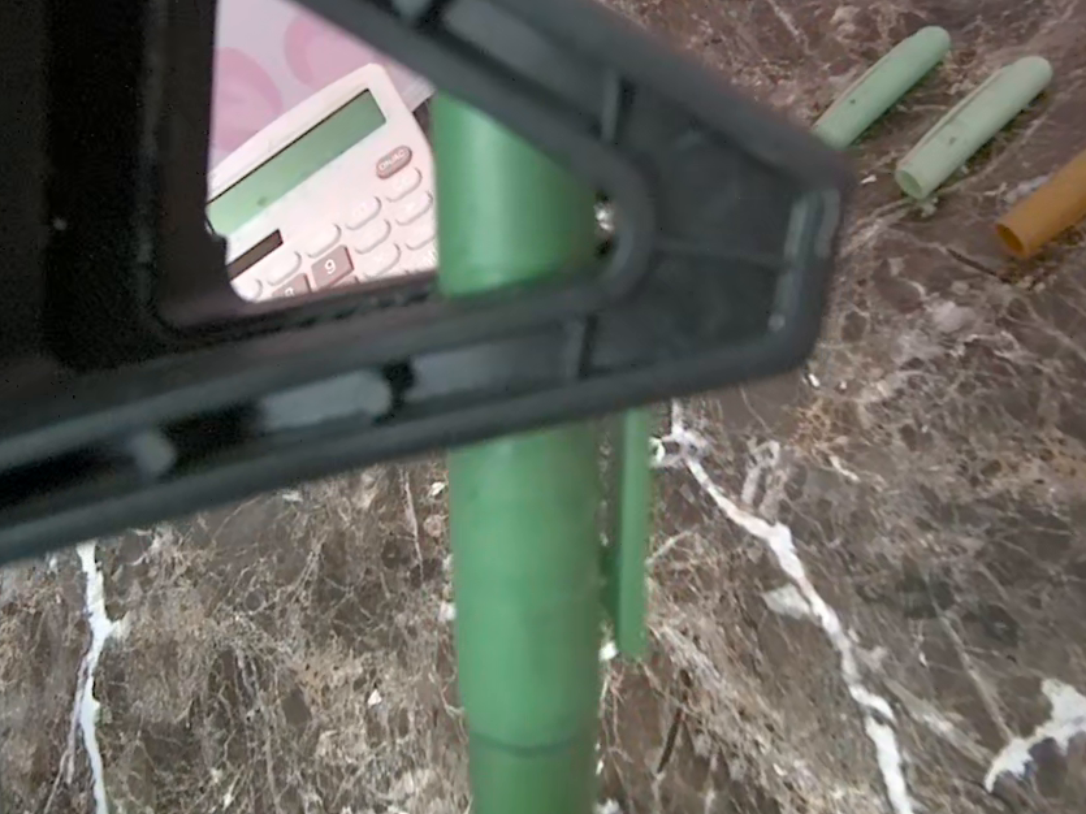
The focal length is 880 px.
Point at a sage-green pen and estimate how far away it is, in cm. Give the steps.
Pixel: (1013, 87)
Edges: (902, 190), (1041, 57)
Size in pixels = √((1041 - 902)² + (190 - 57)²) = 192 px
True size ≈ 6.2 cm
Distance from the camera = focal length · true size / size in pixels = 880 · 6.2 / 192 = 28.4 cm
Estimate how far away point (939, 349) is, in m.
0.269
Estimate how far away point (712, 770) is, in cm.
23.8
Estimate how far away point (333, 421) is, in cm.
6.3
